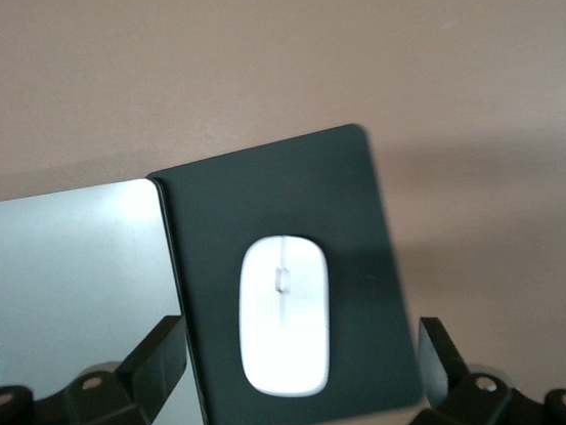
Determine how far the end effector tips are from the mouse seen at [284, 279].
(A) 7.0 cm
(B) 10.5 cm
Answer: (B) 10.5 cm
